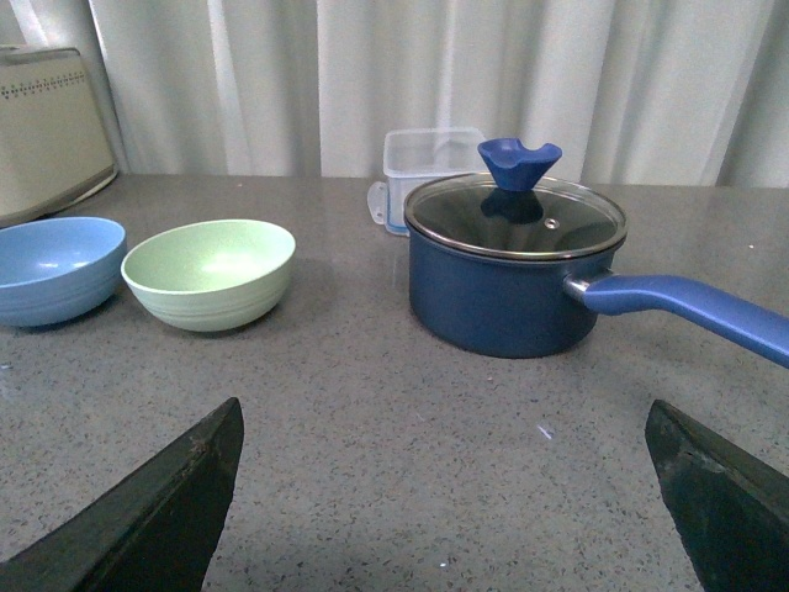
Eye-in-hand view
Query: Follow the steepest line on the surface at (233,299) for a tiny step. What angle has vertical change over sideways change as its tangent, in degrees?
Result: 77°
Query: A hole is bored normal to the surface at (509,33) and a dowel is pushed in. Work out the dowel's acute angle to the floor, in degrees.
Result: 2°
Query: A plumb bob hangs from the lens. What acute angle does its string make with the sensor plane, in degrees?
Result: 30°
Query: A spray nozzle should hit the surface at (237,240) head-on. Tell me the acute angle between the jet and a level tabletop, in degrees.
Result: 16°
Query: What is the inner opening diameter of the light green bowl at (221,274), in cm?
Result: 12 centimetres
